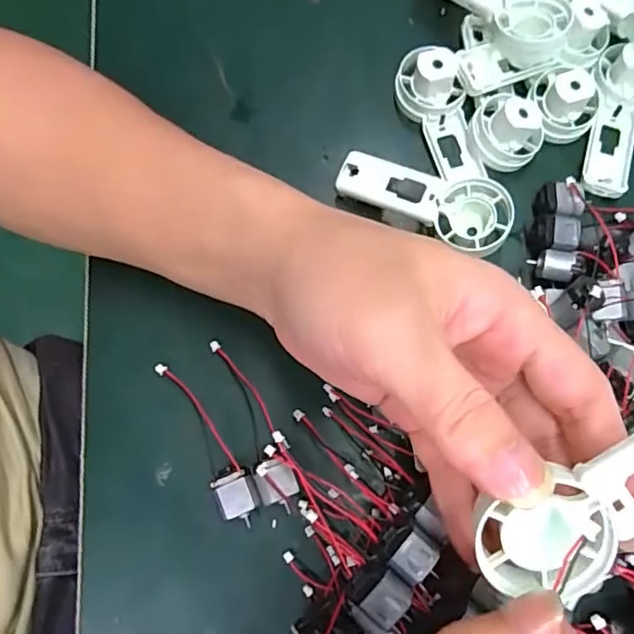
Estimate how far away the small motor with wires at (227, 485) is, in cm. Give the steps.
Opposite edges: (165, 364), (237, 519)
Physical size ≈ 8.2 cm
Size in pixels = √((237 - 165)² + (519 - 364)²) = 171 px
Focal length ≈ 550 px
Distance from the camera = focal length · physical size / size in pixels = 550 · 8.2 / 171 = 26.4 cm
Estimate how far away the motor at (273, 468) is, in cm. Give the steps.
Opposite edges: (218, 341), (272, 505)
Physical size ≈ 8.4 cm
Size in pixels = √((272 - 218)² + (505 - 341)²) = 173 px
Distance from the camera = focal length · physical size / size in pixels = 550 · 8.4 / 173 = 26.7 cm
